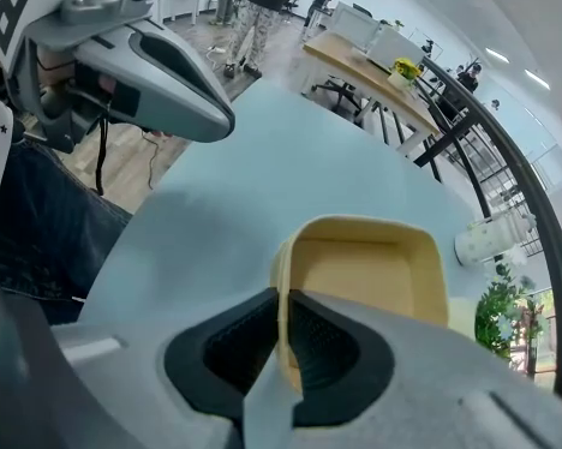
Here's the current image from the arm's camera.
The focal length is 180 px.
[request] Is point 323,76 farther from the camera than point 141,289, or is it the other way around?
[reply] point 323,76
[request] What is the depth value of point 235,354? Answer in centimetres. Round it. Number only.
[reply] 7
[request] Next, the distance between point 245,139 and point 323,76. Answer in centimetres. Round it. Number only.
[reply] 224
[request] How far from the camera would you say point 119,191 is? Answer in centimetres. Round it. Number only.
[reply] 86
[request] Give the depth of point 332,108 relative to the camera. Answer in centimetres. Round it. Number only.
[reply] 158
